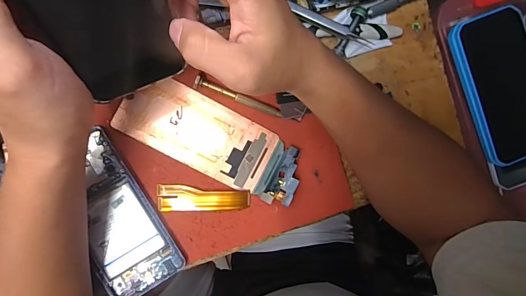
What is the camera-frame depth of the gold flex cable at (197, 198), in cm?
32.9
